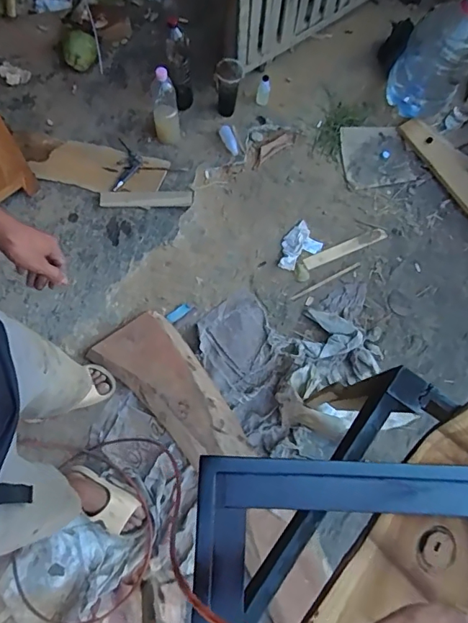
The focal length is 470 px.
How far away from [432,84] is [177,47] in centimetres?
83.8

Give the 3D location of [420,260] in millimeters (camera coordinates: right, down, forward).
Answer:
(624, -172, 1556)

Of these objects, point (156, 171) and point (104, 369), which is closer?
point (104, 369)

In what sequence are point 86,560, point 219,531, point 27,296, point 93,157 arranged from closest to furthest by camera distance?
point 219,531 < point 86,560 < point 27,296 < point 93,157

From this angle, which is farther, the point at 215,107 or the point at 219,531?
the point at 215,107

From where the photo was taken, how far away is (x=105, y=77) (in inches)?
61.31

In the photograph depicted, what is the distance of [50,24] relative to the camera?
1.543 m

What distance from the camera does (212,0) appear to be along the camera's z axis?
1.609 m

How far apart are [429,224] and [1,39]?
5.092ft

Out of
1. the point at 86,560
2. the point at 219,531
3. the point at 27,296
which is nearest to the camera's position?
the point at 219,531

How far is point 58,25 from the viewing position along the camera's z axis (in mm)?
1544

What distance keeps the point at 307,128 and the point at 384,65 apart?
373 millimetres

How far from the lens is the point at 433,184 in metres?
1.602

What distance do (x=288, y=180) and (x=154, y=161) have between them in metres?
0.445

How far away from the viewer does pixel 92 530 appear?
122.5 centimetres

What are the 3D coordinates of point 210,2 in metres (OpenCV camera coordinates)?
(-0.081, -1.071, 1.614)

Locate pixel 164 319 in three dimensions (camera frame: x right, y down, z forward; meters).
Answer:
(-0.210, 0.023, 1.408)

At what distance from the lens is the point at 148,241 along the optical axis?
1.413 metres

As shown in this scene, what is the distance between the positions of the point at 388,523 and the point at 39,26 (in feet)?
5.766

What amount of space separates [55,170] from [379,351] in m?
1.138

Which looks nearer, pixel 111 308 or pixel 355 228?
pixel 111 308

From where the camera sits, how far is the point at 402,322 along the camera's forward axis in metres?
1.470

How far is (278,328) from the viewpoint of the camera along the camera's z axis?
1.451 metres
